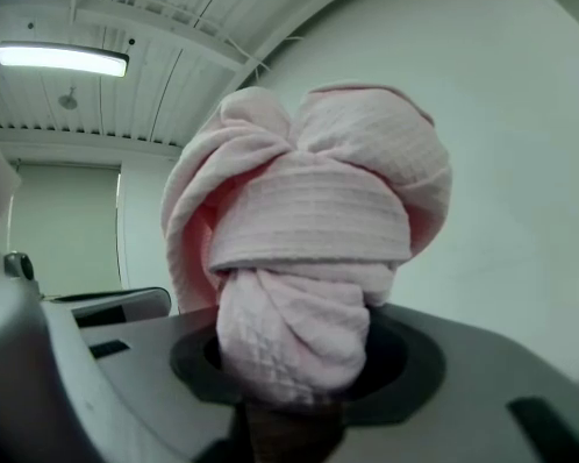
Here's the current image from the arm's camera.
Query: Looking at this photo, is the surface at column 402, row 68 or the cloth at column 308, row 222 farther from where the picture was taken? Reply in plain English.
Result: That's the surface at column 402, row 68.
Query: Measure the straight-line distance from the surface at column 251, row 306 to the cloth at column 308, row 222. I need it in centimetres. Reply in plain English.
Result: roughly 4.3 centimetres
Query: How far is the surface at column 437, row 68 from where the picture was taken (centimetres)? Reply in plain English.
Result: Looks like 41.8 centimetres.
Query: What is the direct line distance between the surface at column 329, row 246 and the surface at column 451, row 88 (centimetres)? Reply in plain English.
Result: Best guess: 95.1 centimetres.
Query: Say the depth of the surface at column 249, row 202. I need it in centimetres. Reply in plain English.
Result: Close to 8.0 centimetres.
